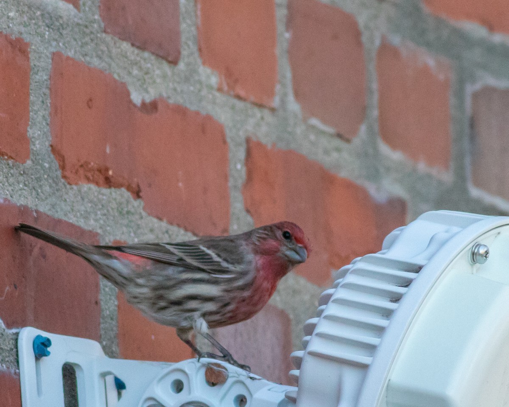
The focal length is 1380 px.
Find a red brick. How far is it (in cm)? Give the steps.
Pixel: (140, 147)
Opposite edges: (51, 89), (228, 205)
Size in the image = √((228 − 51)² + (205 − 89)²) = 212 px
Physical size ≈ 9.6 cm
Distance = focal length × physical size ÷ size in the image = 1380 × 9.6 ÷ 212 = 62.5 cm
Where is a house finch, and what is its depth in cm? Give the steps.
Pixel: (197, 277)
Opposite edges: (15, 228), (305, 260)
Size in the image = √((305 − 15)² + (260 − 228)²) = 292 px
Physical size ≈ 14.2 cm
Distance = focal length × physical size ÷ size in the image = 1380 × 14.2 ÷ 292 = 67.1 cm
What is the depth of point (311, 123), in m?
0.738
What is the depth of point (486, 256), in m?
0.482
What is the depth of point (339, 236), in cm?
74.0
